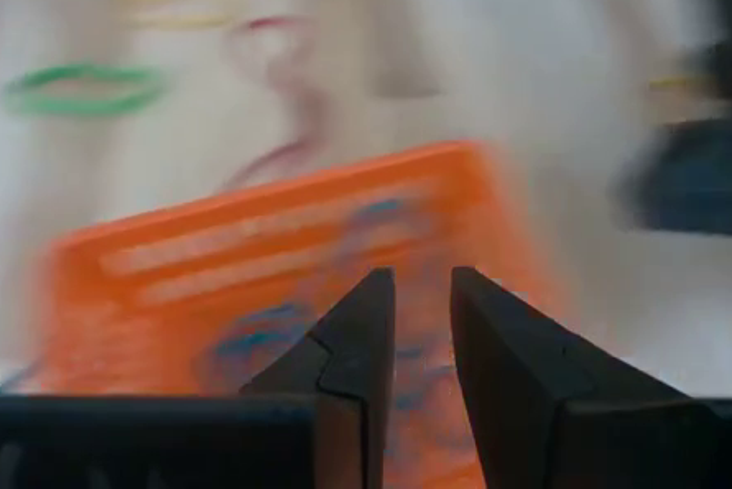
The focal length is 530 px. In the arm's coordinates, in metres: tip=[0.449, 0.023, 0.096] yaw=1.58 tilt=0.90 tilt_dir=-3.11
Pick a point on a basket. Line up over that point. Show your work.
Basket: at (193, 285)
Spot straight below the gripper: (408, 392)
Offset right in the picture: about -0.085 m
Offset up in the picture: about 0.038 m
Picture right, in the arm's axes = (cos(yaw), sin(yaw)) = (cos(1.58), sin(1.58)) = (-0.009, 1.000)
Picture up, in the arm's axes = (-sin(yaw), cos(yaw)) = (-1.000, -0.009)
Move = offset right * picture right + offset up * picture up = -0.085 * (-0.009, 1.000) + 0.038 * (-1.000, -0.009) = (-0.037, -0.085) m
New position = tip + move = (0.449, 0.023) + (-0.037, -0.085) = (0.412, -0.062) m
Distance to move = sqrt((-0.037)^2 + (-0.085)^2) = 0.093 m
Lined up before moving (within 0.02 m)? 0.093 >= 0.02, so no
